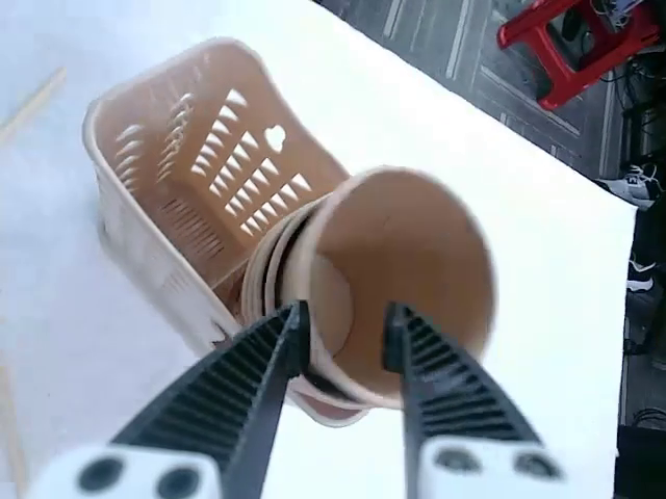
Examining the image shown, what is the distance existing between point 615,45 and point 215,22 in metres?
1.57

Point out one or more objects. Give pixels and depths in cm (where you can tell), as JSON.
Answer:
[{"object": "red stool", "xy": [567, 41], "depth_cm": 175.6}, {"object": "top paper cup", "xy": [417, 261]}, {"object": "basket", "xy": [186, 155], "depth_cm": 28.0}]

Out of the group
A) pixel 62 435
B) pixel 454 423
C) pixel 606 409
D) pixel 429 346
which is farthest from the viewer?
pixel 606 409

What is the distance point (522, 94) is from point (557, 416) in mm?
1469

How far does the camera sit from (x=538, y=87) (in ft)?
5.55

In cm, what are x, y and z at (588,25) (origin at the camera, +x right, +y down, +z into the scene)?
(89.6, -81.8, 171.1)

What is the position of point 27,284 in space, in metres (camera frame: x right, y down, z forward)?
(-0.182, 0.020, 0.272)

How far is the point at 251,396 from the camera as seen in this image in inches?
3.75

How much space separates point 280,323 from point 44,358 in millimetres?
219

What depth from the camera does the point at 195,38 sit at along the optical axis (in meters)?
0.34

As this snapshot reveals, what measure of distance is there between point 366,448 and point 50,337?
0.728ft

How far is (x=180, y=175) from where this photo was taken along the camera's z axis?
1.010 feet

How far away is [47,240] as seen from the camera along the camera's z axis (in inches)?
11.04

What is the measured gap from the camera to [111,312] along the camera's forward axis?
0.949 feet

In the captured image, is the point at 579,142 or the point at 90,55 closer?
the point at 90,55

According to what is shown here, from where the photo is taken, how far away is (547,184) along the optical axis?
48.5cm

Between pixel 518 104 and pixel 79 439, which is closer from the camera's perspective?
pixel 79 439

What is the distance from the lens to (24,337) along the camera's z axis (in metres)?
0.27
